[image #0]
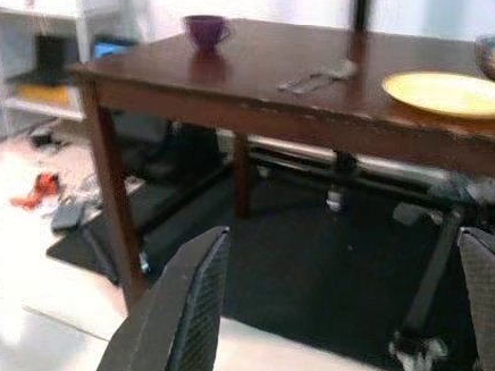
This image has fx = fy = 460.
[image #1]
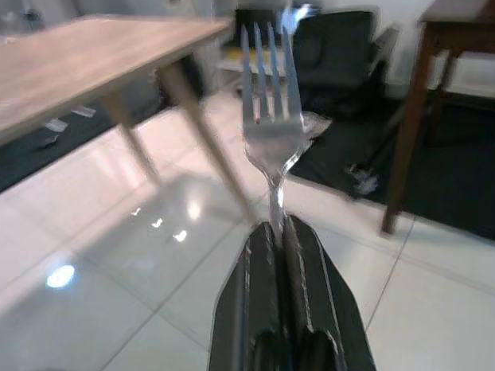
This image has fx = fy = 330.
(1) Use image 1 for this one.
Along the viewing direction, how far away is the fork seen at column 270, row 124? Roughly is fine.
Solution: Approx. 121 millimeters.
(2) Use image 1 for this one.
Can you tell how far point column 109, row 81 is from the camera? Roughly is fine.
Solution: Approx. 538 millimeters.
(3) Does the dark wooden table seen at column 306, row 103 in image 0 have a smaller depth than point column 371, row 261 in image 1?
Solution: Yes.
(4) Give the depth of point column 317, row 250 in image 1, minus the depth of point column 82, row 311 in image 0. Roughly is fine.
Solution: -1092 millimeters.
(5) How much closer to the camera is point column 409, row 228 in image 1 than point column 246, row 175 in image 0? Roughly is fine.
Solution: 443 millimeters.
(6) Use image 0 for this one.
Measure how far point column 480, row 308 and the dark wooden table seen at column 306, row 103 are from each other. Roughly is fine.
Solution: Approx. 581 millimeters.
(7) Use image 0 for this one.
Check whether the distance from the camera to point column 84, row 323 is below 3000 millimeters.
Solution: Yes.
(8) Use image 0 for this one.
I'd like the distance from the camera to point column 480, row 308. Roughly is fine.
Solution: Approx. 95 millimeters.
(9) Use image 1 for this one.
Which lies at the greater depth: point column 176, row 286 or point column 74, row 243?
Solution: Point column 74, row 243.
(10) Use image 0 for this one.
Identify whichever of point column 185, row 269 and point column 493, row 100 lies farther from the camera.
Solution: Point column 493, row 100.
